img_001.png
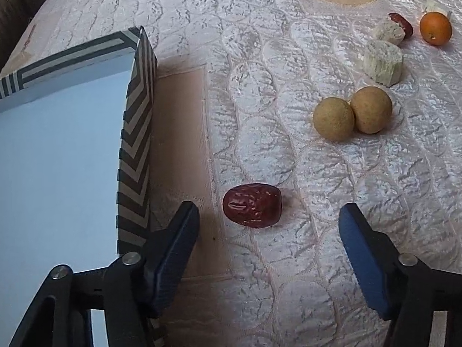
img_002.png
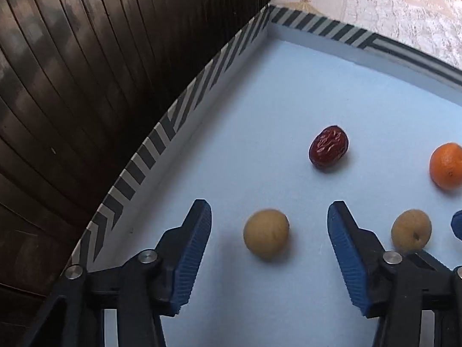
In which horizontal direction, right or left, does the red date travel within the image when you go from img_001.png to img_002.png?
right
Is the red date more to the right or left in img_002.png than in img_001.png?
right
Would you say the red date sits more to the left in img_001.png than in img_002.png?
yes
